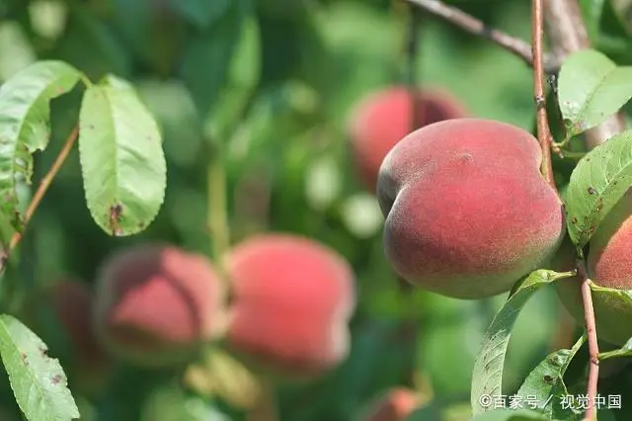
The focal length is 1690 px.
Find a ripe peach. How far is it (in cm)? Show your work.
Position in the image: (468, 208)
Edge pixels: (385, 158), (549, 257)
Size in pixels = √((549 − 385)² + (257 − 158)²) = 192 px
Actual size ≈ 6.8 cm
Distance from the camera = focal length × actual size ÷ size in pixels = 1690 × 6.8 ÷ 192 = 59.9 cm
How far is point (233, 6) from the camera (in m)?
0.790
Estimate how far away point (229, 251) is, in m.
0.911
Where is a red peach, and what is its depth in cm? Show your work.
Position in the image: (289, 304)
Edge pixels: (268, 234), (312, 376)
Size in pixels = √((312 − 268)² + (376 − 234)²) = 149 px
Actual size ≈ 7.7 cm
Distance from the camera = focal length × actual size ÷ size in pixels = 1690 × 7.7 ÷ 149 = 87.3 cm
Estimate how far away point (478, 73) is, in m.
1.114
